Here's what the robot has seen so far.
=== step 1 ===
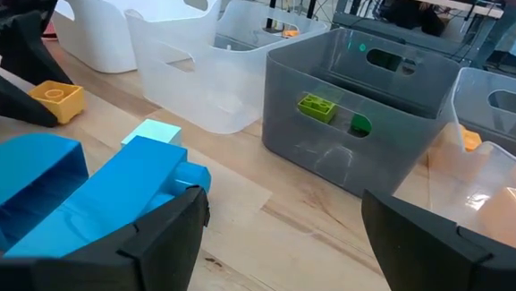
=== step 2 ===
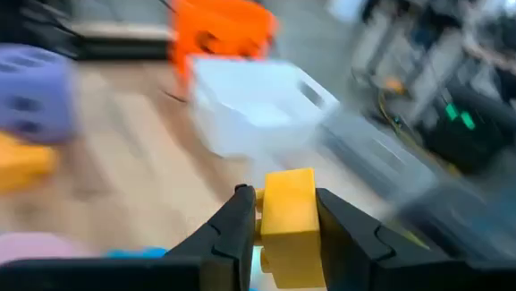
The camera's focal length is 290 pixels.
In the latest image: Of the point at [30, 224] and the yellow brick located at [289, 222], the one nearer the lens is the yellow brick located at [289, 222].
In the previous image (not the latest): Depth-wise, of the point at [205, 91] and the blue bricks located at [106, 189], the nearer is the blue bricks located at [106, 189].
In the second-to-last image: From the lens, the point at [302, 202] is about 22.1 centimetres away.
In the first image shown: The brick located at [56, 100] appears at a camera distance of 24.4 centimetres.
